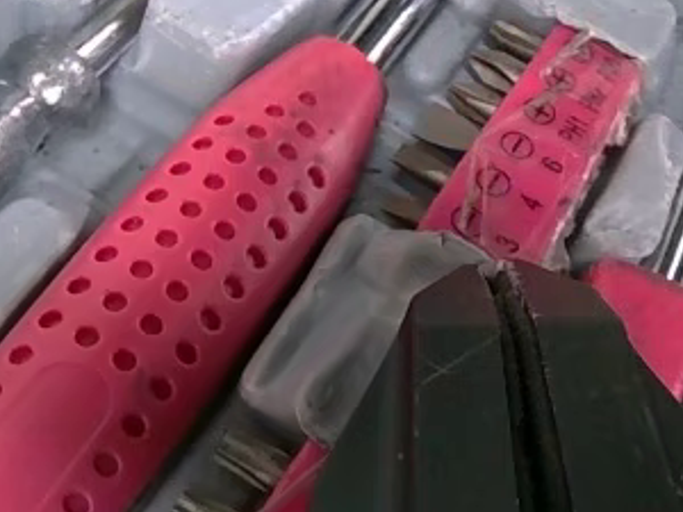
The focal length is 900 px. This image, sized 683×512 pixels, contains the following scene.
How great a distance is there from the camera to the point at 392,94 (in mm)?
132

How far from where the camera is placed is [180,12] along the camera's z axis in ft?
0.405

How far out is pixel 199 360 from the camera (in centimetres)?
10.2

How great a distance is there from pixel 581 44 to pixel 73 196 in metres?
0.079

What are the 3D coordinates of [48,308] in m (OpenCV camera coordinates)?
(-0.032, 0.006, 0.100)

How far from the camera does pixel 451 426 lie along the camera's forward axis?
6.5 centimetres

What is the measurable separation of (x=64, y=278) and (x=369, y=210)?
41mm

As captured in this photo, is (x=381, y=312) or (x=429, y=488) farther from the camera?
(x=381, y=312)

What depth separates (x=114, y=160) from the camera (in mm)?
117

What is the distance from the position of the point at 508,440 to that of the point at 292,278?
0.056 metres

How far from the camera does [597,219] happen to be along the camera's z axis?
0.125 meters

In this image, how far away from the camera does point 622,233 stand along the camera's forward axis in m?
0.126

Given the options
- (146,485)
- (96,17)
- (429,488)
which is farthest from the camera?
(96,17)

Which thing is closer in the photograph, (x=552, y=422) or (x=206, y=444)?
(x=552, y=422)

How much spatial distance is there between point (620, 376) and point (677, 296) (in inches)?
1.85

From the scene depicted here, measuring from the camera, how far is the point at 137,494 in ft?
0.321

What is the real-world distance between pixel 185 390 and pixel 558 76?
73 mm

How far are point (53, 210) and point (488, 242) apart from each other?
54 mm

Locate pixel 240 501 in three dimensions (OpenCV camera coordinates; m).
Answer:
(-0.011, 0.027, 0.100)

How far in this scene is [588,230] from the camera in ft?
0.407

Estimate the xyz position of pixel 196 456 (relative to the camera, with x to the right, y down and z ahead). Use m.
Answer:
(-0.016, 0.022, 0.103)

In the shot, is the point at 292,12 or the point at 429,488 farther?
the point at 292,12

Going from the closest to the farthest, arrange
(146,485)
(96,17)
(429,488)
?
(429,488)
(146,485)
(96,17)
